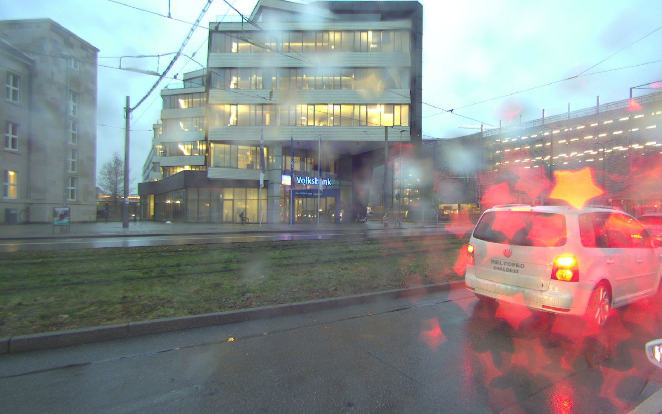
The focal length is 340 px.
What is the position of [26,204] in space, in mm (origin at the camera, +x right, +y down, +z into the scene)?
(-23891, -349, 26423)

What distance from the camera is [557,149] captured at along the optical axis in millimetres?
79333

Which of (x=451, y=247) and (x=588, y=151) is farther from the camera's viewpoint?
(x=588, y=151)

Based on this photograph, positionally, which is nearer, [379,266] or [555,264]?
[555,264]

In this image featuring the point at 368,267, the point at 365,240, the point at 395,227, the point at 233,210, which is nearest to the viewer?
the point at 368,267

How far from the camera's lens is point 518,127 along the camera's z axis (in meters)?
4.66

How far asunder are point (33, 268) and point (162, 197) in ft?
144

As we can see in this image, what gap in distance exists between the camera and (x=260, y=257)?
971 cm

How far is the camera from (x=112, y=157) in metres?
72.1

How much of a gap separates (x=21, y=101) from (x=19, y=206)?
25.5ft

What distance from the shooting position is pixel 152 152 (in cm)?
7538

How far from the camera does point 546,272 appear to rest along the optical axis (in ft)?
14.4

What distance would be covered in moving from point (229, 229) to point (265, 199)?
1844 cm

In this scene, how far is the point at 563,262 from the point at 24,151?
35170mm

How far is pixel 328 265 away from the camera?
8.22 m

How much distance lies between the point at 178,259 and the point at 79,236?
32.4ft

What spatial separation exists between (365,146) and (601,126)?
61.3 metres

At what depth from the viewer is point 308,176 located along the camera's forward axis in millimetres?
39959

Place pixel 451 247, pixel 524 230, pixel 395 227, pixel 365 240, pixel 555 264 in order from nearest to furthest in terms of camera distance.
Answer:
pixel 555 264, pixel 524 230, pixel 451 247, pixel 365 240, pixel 395 227

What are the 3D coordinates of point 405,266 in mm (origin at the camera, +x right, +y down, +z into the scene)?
(1720, 1296, 8041)

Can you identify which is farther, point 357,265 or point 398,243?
point 398,243

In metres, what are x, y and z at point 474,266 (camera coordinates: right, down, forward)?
(2.15, 0.84, 5.17)

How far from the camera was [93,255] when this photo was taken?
9.87 metres
